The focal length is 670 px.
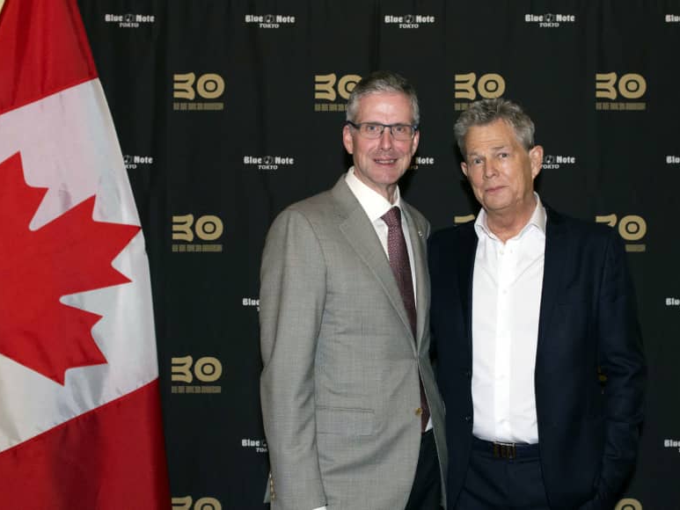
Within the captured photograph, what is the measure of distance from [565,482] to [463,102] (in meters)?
2.14

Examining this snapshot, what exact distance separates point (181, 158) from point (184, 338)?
97cm

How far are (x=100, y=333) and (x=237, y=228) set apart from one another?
1.14 metres

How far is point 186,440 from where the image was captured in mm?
3652

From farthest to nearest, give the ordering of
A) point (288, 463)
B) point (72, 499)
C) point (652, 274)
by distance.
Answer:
1. point (652, 274)
2. point (72, 499)
3. point (288, 463)

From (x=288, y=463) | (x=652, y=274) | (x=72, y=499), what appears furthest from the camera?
(x=652, y=274)

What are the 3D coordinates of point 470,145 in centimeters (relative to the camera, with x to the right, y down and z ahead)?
(45, -38, 230)

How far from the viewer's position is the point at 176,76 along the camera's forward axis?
3.67 m

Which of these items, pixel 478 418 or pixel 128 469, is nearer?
pixel 478 418

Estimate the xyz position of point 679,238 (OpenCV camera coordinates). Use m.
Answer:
(1.82, -0.09, 3.58)

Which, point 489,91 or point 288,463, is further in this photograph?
point 489,91

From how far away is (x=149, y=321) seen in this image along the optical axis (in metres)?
2.80

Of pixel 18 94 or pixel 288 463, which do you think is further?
pixel 18 94

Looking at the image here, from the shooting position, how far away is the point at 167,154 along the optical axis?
3665 mm

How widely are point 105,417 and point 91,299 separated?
1.56 ft

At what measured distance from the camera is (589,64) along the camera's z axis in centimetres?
359

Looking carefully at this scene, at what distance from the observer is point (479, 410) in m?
2.24

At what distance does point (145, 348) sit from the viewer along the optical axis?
278 cm

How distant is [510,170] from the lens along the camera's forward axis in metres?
2.23

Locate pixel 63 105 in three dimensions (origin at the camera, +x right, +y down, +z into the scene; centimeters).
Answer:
(-111, -60, 273)

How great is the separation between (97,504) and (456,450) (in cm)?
146

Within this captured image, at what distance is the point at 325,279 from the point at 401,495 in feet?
2.30

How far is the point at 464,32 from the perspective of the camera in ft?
11.9
